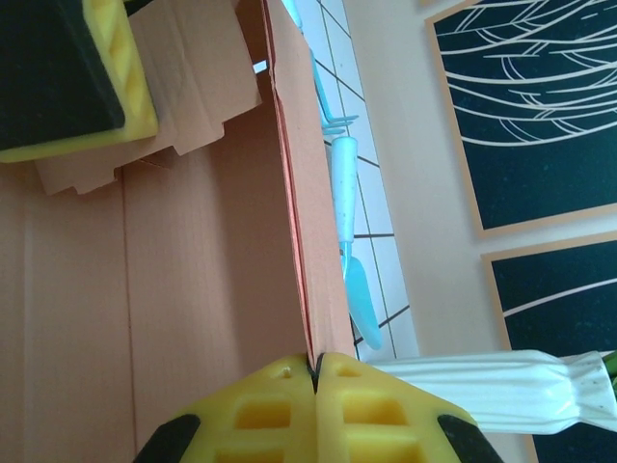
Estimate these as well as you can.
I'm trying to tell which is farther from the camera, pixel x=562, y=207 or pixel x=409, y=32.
Pixel x=409, y=32 is further.
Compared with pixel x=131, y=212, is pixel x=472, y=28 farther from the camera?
Yes.
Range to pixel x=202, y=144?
Estimated at 4.5 inches.
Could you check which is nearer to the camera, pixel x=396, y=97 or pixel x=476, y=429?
That would be pixel x=476, y=429.
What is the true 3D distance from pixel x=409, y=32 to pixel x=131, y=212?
I get 21.4 inches.
